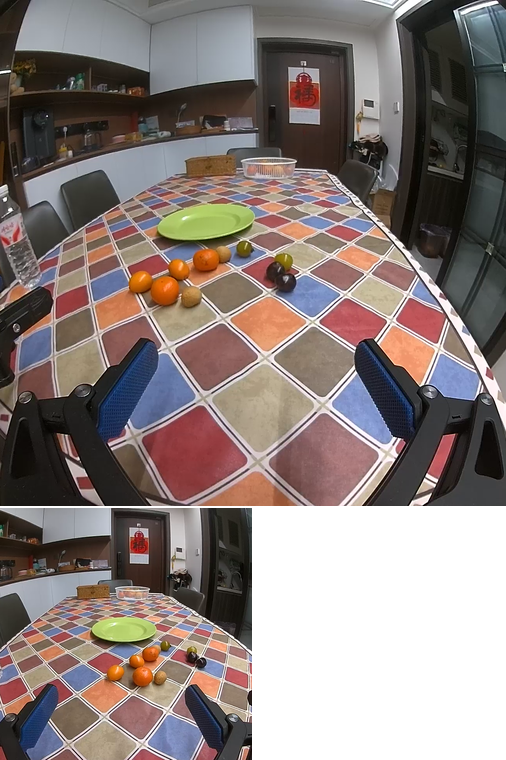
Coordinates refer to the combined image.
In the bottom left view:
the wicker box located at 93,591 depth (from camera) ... 112.2 centimetres
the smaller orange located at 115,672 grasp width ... 3.1 centimetres
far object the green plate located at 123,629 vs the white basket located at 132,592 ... The white basket
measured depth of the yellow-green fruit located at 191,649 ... 38.1 centimetres
